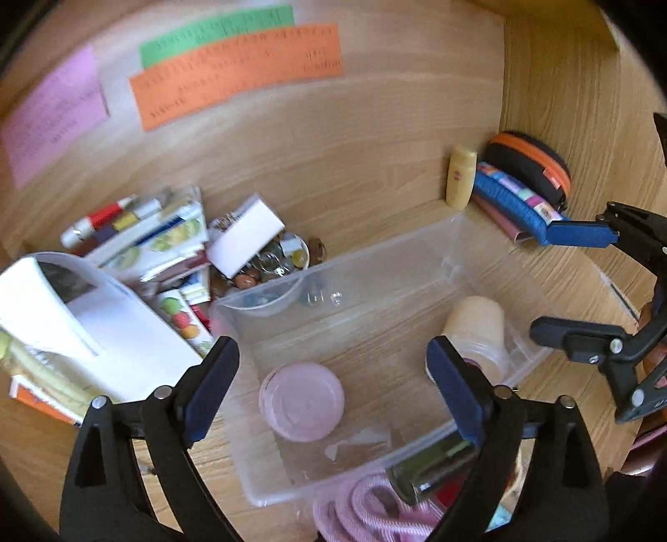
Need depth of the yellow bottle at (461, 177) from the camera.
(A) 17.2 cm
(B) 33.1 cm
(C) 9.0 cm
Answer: (B)
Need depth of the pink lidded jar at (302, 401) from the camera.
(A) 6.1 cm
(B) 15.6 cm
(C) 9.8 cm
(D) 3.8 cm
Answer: (B)
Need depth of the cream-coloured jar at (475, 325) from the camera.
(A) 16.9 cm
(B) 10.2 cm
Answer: (A)
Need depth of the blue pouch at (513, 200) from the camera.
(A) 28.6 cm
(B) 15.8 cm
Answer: (A)
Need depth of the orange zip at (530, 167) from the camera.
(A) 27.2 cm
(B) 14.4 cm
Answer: (A)
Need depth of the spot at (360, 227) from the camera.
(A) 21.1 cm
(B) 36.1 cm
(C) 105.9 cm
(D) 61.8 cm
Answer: (B)
